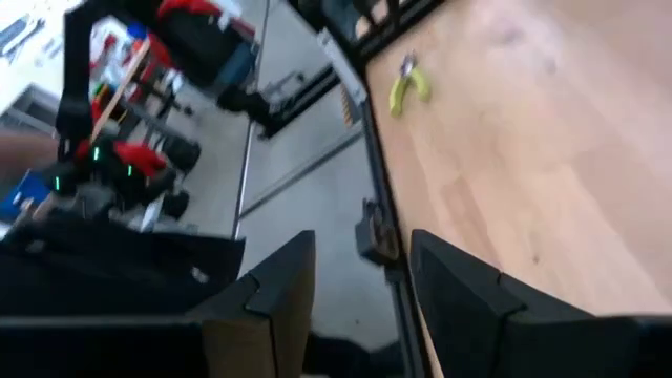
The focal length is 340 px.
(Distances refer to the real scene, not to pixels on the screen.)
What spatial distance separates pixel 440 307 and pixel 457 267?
0.013 meters

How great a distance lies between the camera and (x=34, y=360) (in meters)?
0.034

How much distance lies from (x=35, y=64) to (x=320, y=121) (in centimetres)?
411.8

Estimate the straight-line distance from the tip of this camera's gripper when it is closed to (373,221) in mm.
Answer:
294

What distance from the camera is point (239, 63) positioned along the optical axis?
8.627ft

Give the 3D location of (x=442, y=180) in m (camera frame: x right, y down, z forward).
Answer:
(0.134, -0.008, 0.420)

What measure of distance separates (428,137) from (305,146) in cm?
197.7

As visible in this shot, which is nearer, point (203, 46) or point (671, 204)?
point (671, 204)

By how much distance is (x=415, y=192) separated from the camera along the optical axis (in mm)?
440

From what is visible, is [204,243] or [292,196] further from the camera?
[292,196]

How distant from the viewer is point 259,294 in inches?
2.57

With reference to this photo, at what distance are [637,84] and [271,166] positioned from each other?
2420 millimetres

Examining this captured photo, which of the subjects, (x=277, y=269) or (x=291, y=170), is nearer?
(x=277, y=269)

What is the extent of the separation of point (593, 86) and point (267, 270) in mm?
408

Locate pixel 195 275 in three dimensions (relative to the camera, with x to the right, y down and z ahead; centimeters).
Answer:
(-50.9, 32.8, 125.5)

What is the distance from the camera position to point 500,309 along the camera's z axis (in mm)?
60

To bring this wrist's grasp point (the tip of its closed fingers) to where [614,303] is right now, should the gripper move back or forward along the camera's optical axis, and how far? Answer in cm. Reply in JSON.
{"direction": "forward", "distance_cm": 14.5}

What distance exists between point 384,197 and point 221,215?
8.266 ft

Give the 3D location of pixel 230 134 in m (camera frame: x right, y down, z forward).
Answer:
(-1.089, -0.543, 3.595)

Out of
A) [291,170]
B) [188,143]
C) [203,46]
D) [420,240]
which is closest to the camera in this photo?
[420,240]

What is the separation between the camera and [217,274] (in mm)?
1306

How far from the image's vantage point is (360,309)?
1.439 metres

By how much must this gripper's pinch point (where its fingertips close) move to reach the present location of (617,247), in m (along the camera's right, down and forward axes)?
(0.216, 0.030, 0.161)

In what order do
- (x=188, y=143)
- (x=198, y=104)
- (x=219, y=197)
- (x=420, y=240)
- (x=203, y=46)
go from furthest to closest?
(x=198, y=104), (x=188, y=143), (x=219, y=197), (x=203, y=46), (x=420, y=240)

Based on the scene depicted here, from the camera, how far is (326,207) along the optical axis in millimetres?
1919

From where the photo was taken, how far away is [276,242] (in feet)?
6.839

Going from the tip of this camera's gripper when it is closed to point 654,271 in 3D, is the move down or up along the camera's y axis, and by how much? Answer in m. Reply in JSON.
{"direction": "down", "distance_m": 0.044}
